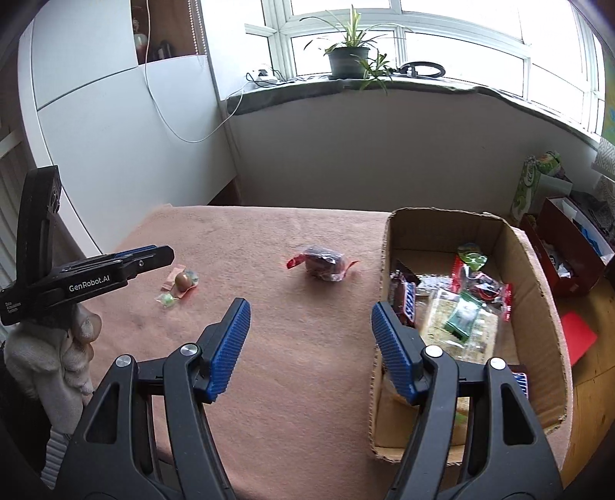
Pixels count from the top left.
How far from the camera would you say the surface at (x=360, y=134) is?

67.5 cm

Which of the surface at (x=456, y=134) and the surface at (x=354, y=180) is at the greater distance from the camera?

the surface at (x=354, y=180)

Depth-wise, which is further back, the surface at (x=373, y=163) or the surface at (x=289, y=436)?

the surface at (x=373, y=163)

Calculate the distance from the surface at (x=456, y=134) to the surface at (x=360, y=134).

31.5 cm

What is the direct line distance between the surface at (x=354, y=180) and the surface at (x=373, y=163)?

9.4 cm

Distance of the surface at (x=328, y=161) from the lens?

76.7 cm

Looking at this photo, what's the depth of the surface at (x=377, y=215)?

36.7 cm

